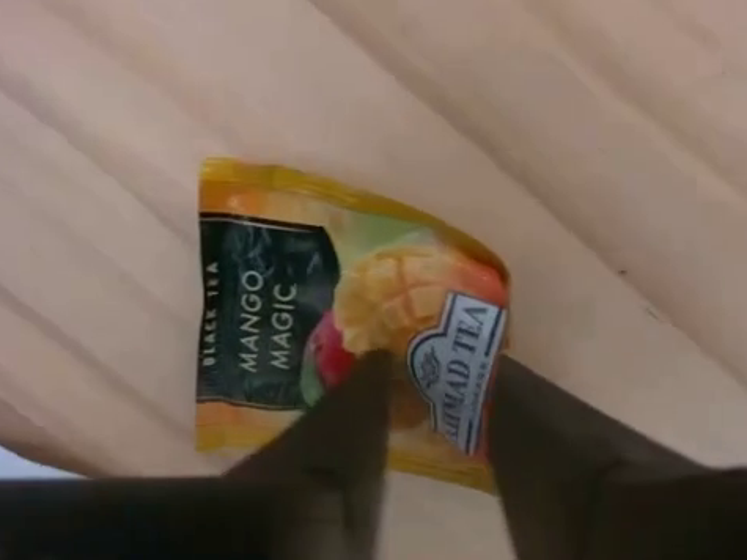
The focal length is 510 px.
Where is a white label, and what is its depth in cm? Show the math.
Location: (445, 354)
Endpoints: (407, 361), (491, 378)
Size in pixels = √((491 − 407)² + (378 − 361)²) = 86 px
Real size ≈ 1.6 cm
Depth = focal length × real size ÷ size in pixels = 510 × 1.6 ÷ 86 = 9.5 cm
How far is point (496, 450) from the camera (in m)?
0.093
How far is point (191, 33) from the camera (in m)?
0.101
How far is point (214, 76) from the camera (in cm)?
10.2
